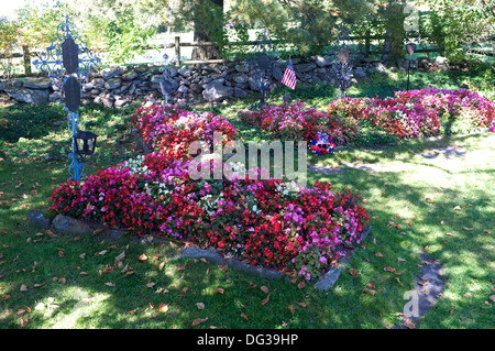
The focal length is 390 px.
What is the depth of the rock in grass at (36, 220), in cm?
516.0
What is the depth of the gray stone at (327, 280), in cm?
414.3
